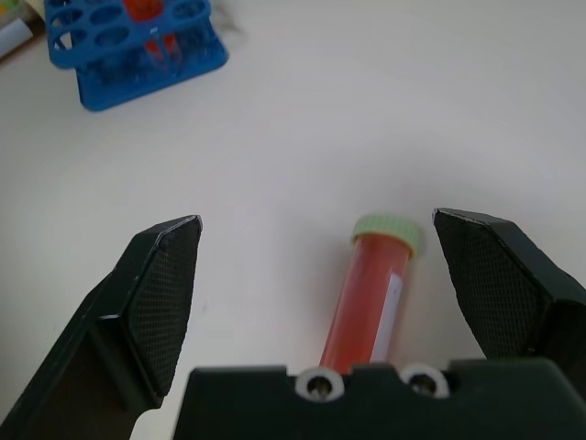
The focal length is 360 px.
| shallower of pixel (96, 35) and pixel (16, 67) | Pixel (96, 35) |
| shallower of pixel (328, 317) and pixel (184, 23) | Pixel (328, 317) |
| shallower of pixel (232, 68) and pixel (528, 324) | Pixel (528, 324) |
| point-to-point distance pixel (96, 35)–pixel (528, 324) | 13 in |
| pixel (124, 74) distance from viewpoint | 11 in |
